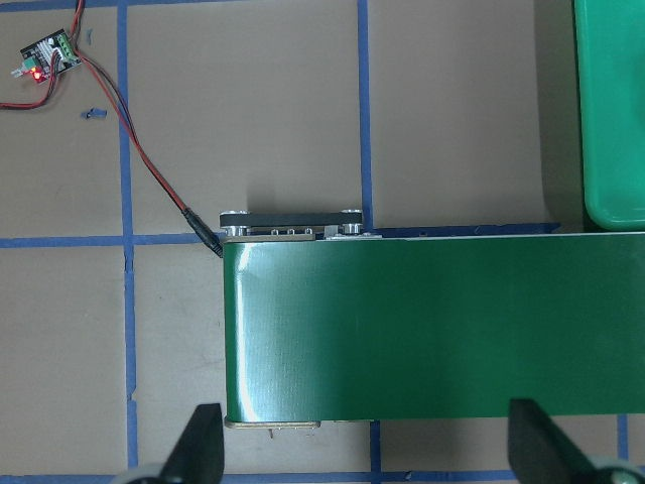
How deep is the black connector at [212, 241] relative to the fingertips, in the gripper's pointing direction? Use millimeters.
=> 302 millimeters
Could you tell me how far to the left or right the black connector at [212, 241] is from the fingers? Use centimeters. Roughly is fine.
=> left: 13 centimeters
